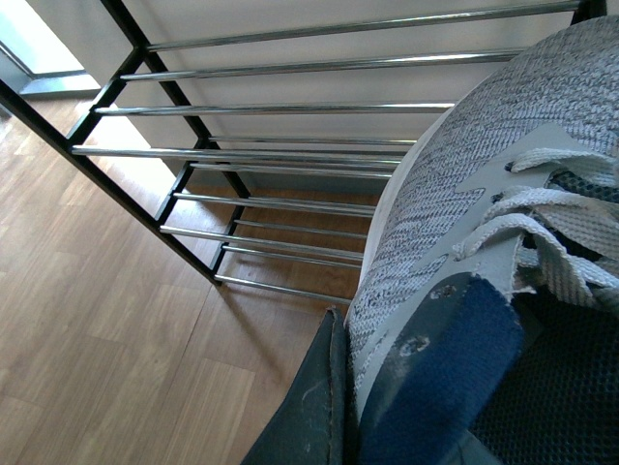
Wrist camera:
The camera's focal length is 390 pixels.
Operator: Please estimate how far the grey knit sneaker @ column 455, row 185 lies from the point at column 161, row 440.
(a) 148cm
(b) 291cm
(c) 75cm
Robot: (c) 75cm
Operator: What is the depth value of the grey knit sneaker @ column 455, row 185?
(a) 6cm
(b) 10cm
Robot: (b) 10cm
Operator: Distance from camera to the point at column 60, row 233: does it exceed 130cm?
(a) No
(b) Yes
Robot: (a) No
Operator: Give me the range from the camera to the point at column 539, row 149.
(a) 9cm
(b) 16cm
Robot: (a) 9cm
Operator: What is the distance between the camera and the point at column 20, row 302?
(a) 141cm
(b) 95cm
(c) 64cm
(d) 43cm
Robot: (b) 95cm
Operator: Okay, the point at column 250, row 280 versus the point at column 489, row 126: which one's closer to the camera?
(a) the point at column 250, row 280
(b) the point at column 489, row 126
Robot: (b) the point at column 489, row 126
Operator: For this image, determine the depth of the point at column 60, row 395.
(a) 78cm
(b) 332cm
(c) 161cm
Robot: (a) 78cm
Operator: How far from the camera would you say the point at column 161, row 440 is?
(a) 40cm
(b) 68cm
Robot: (b) 68cm
